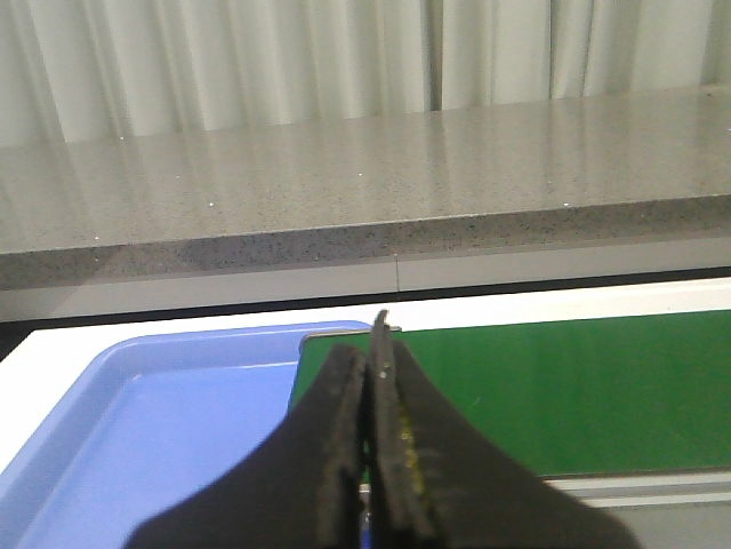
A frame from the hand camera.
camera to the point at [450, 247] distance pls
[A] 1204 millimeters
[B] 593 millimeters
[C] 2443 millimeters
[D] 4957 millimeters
B
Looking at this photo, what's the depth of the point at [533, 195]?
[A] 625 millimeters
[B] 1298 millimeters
A
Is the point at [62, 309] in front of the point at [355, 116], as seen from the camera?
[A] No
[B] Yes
B
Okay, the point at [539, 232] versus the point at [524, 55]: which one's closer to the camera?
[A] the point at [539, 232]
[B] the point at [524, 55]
A
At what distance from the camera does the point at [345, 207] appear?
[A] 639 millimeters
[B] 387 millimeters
A
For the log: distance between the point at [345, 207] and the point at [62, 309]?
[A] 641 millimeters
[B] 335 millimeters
B
